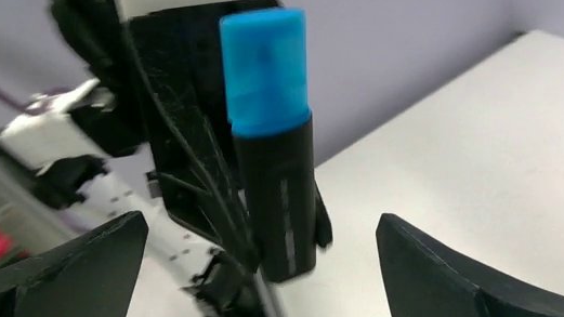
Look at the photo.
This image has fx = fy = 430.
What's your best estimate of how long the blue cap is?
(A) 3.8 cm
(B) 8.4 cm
(A)
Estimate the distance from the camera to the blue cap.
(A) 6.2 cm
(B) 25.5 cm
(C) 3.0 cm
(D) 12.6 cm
(D)
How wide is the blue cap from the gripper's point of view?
2.6 cm
